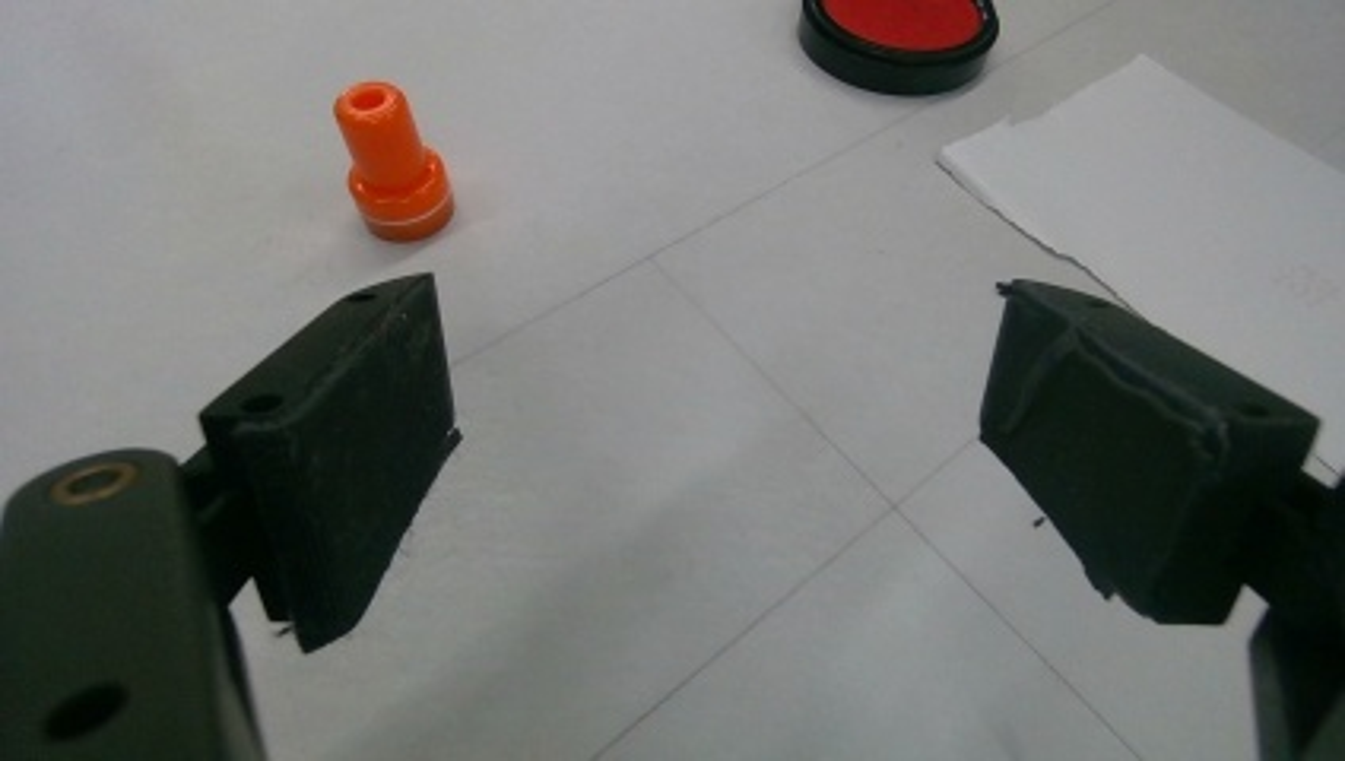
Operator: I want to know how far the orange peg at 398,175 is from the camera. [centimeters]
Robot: 17.9 cm.
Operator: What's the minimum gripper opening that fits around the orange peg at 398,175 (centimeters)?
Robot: 2.3 cm.
